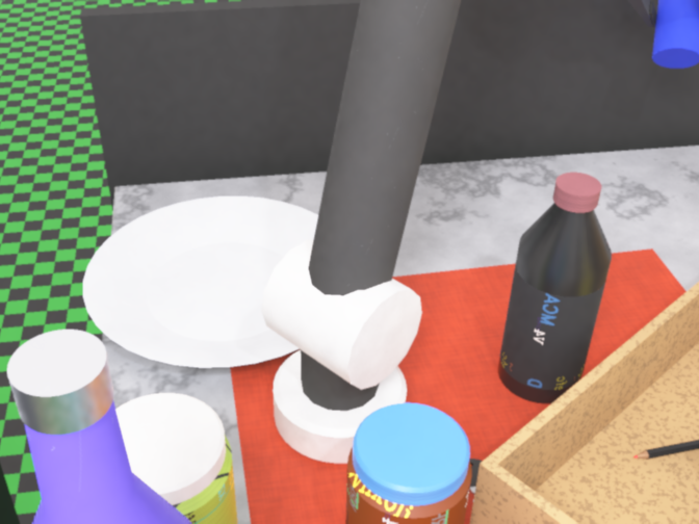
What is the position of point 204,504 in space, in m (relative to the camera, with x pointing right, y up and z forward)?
(-0.078, -0.131, 0.477)

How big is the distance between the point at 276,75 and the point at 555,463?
0.48 metres

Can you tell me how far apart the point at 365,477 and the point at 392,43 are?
9.51 inches

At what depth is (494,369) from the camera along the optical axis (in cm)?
70.6

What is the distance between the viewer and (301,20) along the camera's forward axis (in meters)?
0.86

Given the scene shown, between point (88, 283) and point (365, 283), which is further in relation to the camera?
point (88, 283)

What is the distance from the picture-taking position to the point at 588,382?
1.939 feet

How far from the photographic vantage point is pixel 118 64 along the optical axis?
85.9cm

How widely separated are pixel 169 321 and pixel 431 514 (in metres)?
0.33

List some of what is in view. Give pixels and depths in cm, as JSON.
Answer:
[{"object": "plate", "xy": [196, 280], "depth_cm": 78.1}, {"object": "pencil", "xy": [677, 448], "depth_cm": 63.3}, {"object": "jar", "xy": [181, 454], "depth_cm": 47.8}]

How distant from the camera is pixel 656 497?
60.6cm

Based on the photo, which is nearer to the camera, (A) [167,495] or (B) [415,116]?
(A) [167,495]

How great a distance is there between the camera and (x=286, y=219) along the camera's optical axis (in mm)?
836

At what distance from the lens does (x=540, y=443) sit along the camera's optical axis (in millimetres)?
571

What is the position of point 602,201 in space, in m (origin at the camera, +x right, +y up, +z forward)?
(0.257, 0.062, 0.905)

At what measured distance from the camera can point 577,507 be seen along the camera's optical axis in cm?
59.8

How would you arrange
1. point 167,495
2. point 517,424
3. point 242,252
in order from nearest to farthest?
point 167,495
point 517,424
point 242,252

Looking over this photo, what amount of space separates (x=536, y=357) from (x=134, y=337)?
31.2 centimetres
